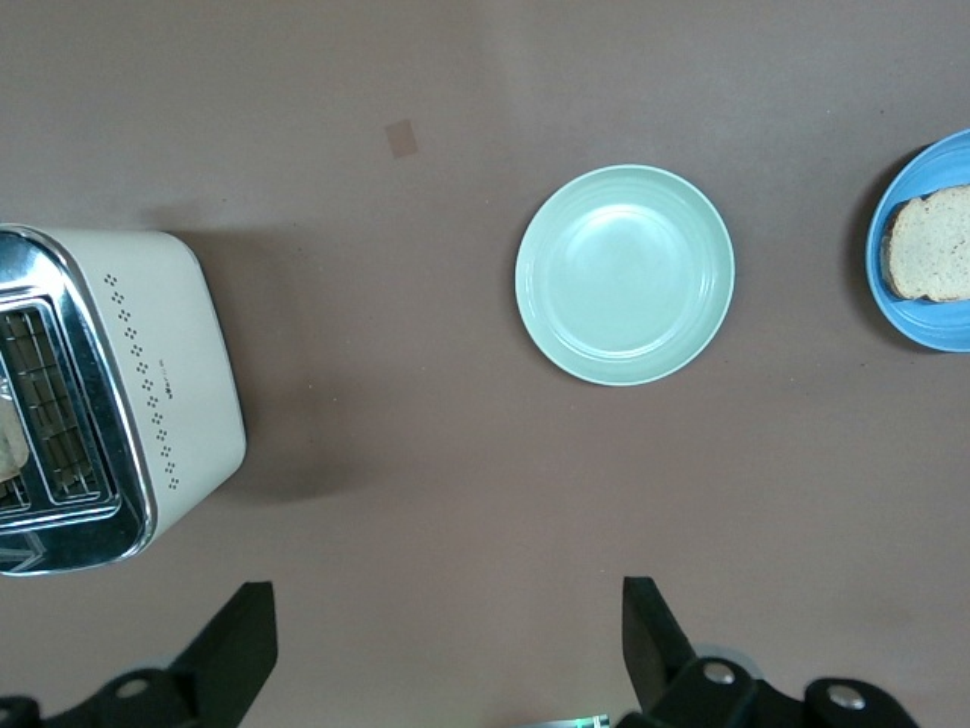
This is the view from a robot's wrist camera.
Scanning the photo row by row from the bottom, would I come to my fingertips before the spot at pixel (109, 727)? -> Nope
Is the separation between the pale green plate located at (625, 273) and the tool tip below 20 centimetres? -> Nope
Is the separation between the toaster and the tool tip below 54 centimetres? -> Yep
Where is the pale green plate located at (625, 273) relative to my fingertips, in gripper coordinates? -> Right by 13.6 centimetres / up by 11.8 centimetres / forward by 39.5 centimetres
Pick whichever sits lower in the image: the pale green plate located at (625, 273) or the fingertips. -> The fingertips
